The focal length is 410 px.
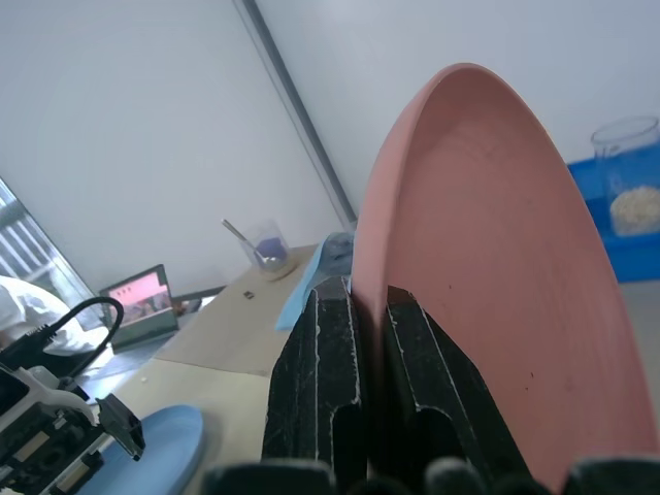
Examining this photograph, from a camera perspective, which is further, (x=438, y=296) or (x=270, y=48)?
(x=270, y=48)

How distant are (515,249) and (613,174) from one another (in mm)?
396

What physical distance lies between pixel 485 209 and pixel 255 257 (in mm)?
756

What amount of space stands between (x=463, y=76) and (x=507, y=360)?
10.1 cm

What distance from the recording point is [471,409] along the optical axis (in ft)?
0.198

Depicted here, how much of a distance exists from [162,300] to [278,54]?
780 millimetres

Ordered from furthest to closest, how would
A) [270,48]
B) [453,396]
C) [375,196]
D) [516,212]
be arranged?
[270,48] > [516,212] > [375,196] > [453,396]

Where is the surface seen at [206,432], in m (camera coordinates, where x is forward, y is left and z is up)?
(0.533, 0.158, -0.242)

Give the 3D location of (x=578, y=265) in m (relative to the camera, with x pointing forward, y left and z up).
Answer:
(0.202, -0.124, -0.009)

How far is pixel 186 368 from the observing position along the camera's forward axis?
730 mm

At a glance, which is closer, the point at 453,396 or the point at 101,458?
the point at 453,396

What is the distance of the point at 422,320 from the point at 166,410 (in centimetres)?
60.7

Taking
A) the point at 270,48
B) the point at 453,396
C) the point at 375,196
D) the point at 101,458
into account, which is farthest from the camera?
the point at 270,48

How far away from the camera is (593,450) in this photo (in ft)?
0.546

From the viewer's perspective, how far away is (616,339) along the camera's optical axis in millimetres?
201

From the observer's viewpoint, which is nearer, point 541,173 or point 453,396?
point 453,396

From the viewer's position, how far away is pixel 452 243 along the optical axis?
14.2 cm

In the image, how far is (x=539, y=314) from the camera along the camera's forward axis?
17.7 centimetres

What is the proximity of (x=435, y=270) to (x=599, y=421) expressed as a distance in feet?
0.385

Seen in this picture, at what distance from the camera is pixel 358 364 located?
2.54 inches

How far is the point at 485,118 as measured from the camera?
0.512 ft

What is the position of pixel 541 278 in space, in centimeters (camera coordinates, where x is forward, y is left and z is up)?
(18.5, -9.7, -1.4)

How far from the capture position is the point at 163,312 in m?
1.238
